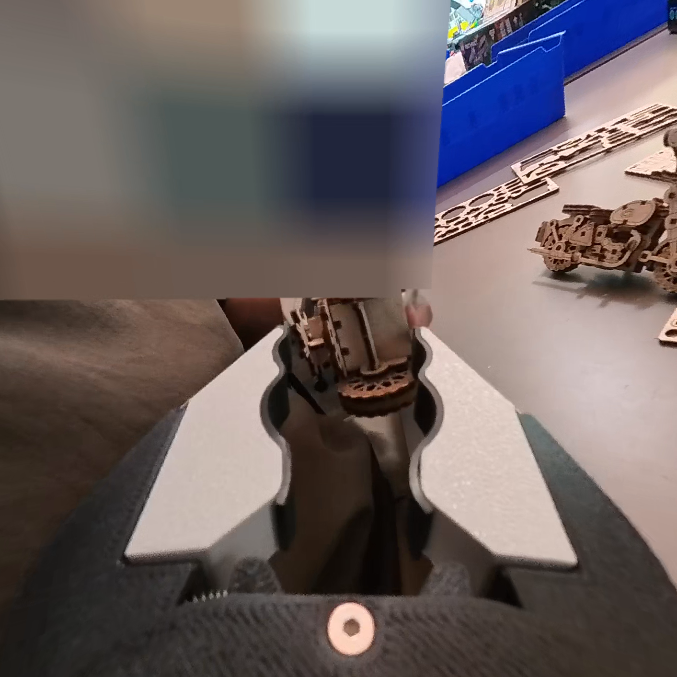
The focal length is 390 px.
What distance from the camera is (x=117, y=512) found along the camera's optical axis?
0.068 m

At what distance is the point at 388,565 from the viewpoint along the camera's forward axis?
19.0 cm

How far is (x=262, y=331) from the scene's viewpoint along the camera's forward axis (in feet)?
1.177

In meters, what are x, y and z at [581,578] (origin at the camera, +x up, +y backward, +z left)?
(-0.037, -0.056, -0.038)

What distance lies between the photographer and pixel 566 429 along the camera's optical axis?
0.649 ft

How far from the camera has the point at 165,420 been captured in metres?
0.089

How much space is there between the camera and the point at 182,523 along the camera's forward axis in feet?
0.216

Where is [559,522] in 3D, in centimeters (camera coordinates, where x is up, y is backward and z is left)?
(-3.2, -6.4, -3.9)

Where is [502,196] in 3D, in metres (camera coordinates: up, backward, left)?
(0.171, -0.476, -0.201)

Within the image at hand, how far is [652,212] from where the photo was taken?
0.235m

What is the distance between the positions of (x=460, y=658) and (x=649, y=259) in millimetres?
277

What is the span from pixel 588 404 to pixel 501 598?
0.179 meters

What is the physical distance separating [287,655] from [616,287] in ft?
0.995

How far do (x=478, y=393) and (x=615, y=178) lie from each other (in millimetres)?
402

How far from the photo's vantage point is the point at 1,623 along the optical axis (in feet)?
0.352

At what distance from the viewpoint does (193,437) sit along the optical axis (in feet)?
0.277

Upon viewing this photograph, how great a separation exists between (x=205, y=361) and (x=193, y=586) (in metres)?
0.185

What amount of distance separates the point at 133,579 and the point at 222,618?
1.8 centimetres
